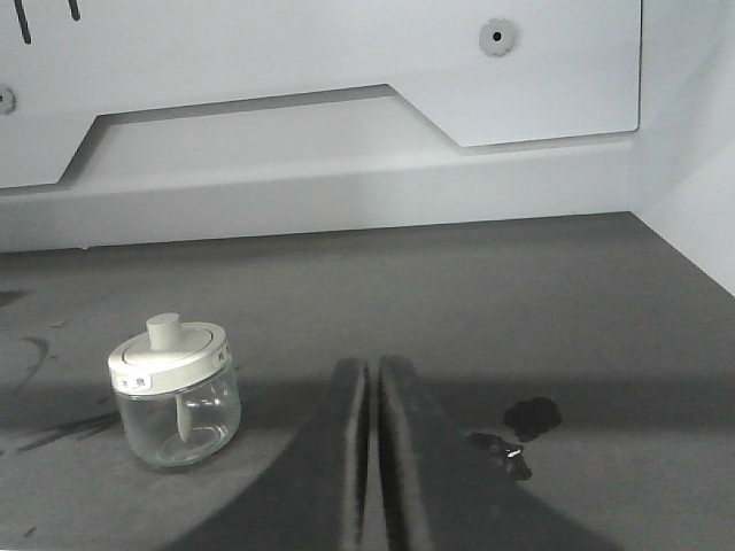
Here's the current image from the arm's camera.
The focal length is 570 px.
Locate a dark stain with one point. (517,431)
